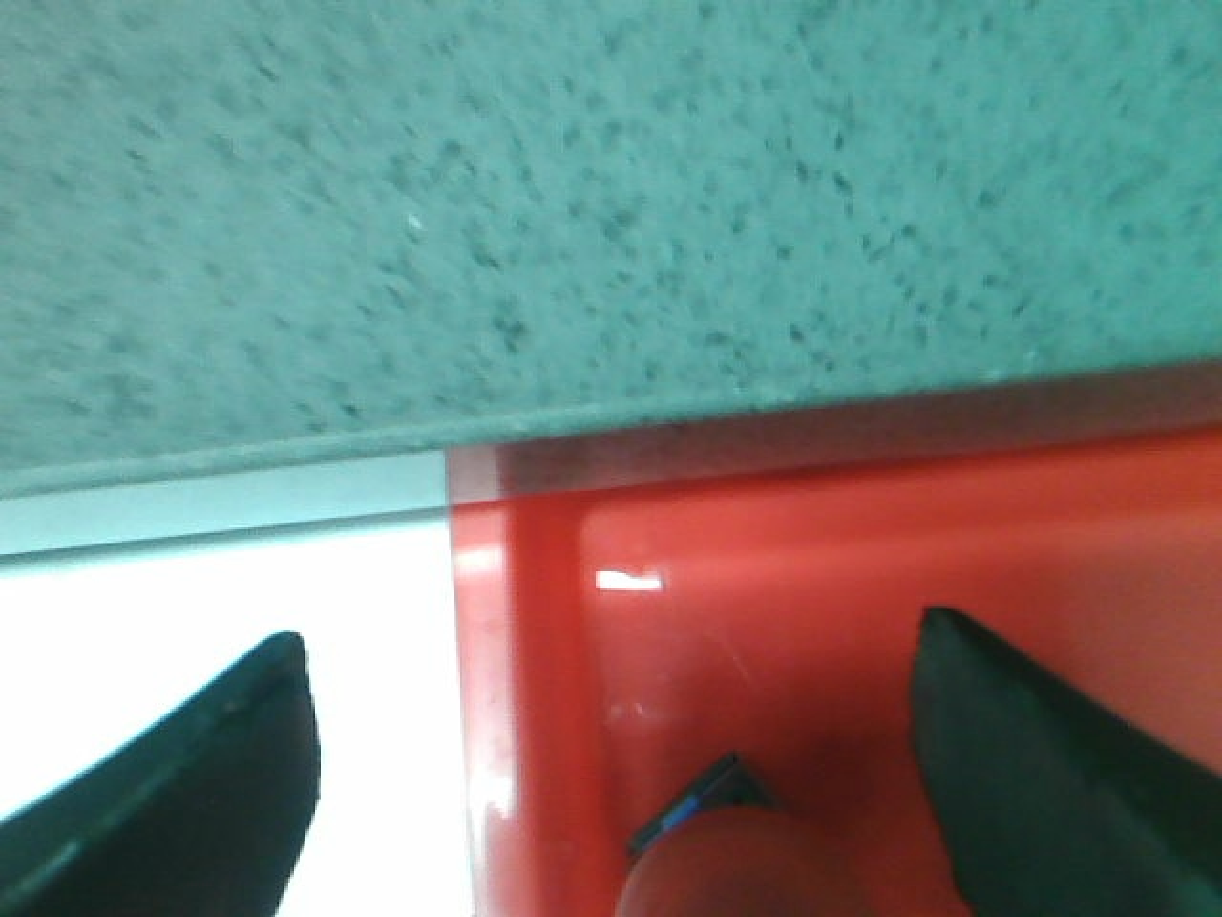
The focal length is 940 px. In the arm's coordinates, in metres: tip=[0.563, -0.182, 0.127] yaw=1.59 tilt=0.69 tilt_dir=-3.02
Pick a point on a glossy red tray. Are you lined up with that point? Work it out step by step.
Glossy red tray: at (652, 631)
Where the gripper would land if it went straight down: (666, 720)
Offset right in the picture ≈ -0.003 m
Offset up in the picture ≈ 0.019 m
Picture right, in the arm's axes = (cos(yaw), sin(yaw)) = (cos(1.59), sin(1.59)) = (-0.019, 1.000)
Picture up, in the arm's axes = (-sin(yaw), cos(yaw)) = (-1.000, -0.019)
Move = offset right × picture right + offset up × picture up = -0.003 × (-0.019, 1.000) + 0.019 × (-1.000, -0.019) = (-0.019, -0.003) m
Goal = tip + move = (0.563, -0.182) + (-0.019, -0.003) = (0.544, -0.185) m
Distance to move = √((-0.019)² + (-0.003)²) = 0.019 m
Lined up (within 0.02 m)? 0.019 < 0.02, so yes
